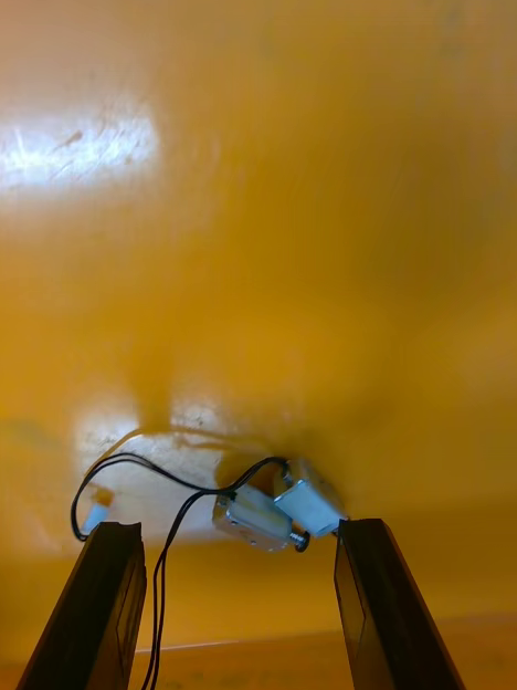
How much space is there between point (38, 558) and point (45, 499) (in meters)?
0.026

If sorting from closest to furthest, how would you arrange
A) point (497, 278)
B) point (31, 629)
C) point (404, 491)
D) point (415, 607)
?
point (415, 607) < point (497, 278) < point (404, 491) < point (31, 629)

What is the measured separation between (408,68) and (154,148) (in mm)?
53

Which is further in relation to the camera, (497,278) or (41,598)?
(41,598)

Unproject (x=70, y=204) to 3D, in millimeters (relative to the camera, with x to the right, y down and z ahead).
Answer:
(-41, -31, 92)

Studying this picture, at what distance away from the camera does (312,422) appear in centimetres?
11.8

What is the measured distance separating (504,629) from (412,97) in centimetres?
17.0

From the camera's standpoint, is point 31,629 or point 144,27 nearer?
point 144,27

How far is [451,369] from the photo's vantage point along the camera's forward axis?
0.113 meters

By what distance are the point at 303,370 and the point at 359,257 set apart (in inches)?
1.24

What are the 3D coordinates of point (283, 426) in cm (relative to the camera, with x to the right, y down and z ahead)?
(0.7, 2.2, 11.8)

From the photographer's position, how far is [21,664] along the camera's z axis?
0.158m

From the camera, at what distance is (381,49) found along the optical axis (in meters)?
0.083

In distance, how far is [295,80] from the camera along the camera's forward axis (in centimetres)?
8.4

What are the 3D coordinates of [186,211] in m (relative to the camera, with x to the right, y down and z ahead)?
(-0.016, -0.029, 0.094)

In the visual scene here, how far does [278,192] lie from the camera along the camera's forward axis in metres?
0.093

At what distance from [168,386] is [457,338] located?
7.4 centimetres

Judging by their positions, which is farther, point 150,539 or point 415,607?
point 150,539

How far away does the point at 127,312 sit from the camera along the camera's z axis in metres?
0.103

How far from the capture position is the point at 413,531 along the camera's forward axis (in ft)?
0.449

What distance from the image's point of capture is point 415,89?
0.086 m

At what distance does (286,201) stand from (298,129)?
0.048 ft

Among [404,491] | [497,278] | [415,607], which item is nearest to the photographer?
[415,607]
